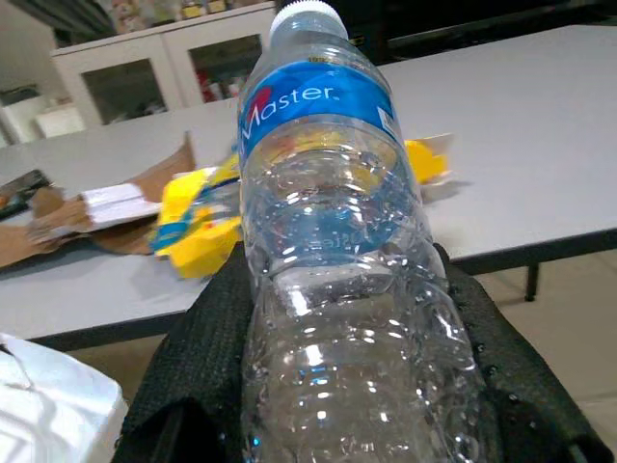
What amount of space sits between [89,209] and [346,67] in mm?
284

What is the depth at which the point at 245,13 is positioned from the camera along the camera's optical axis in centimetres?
113.5

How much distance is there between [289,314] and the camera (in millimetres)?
65

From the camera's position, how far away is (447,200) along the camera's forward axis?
26.8cm

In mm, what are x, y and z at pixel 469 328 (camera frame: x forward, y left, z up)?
(66, -28, -17)

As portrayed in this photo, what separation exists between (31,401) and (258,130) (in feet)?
0.577

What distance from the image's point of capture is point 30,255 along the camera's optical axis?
0.306 meters

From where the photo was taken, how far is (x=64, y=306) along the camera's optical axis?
0.251m

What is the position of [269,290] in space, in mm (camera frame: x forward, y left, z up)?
(69, 7, -11)

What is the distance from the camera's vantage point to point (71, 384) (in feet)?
0.625

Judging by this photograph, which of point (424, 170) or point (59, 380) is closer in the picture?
point (59, 380)

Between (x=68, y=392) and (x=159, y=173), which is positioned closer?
(x=68, y=392)

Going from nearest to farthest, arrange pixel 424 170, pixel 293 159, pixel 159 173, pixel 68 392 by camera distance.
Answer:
1. pixel 293 159
2. pixel 68 392
3. pixel 424 170
4. pixel 159 173

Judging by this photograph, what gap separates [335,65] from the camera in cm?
10.8

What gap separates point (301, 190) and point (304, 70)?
40 mm

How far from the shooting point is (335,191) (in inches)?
3.23

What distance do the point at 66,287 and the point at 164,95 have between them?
1119 millimetres
